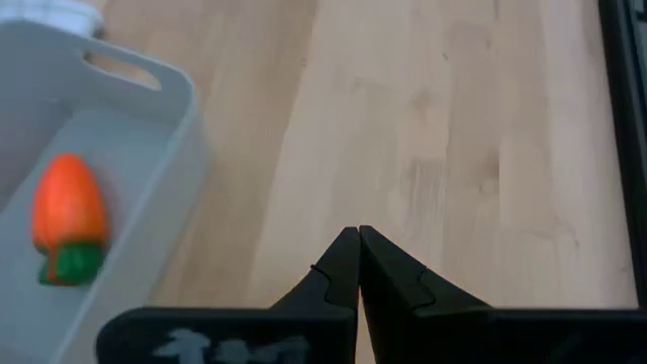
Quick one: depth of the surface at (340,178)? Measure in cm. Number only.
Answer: 26.5
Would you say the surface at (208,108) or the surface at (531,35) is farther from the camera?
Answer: surface at (531,35)
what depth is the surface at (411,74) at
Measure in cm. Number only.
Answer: 30.8
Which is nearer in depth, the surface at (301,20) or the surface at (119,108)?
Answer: surface at (119,108)
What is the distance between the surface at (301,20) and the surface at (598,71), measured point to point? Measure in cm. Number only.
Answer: 30.8
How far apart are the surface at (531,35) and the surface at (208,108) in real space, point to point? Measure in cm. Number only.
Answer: 33.5
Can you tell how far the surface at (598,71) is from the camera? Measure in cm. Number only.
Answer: 33.1
